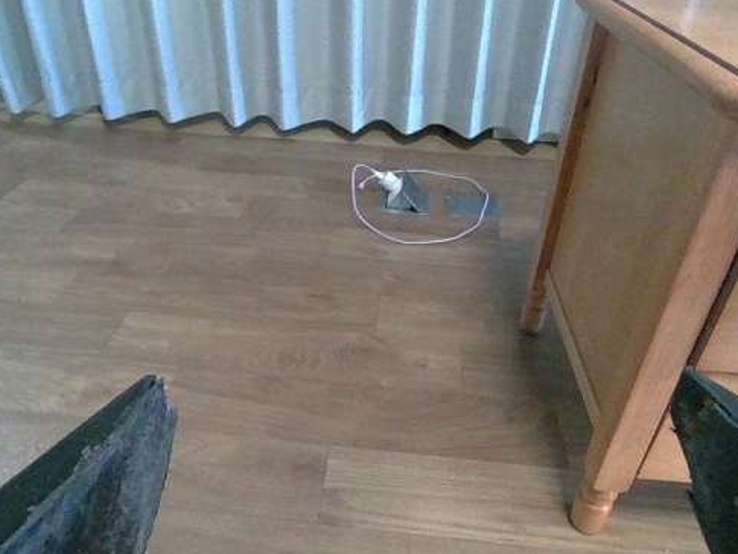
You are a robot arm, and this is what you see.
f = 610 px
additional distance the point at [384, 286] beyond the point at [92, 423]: 102 cm
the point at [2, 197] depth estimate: 131 cm
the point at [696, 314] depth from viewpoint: 49 cm
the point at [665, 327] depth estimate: 50 cm
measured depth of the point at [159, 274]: 110 cm
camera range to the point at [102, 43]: 154 cm
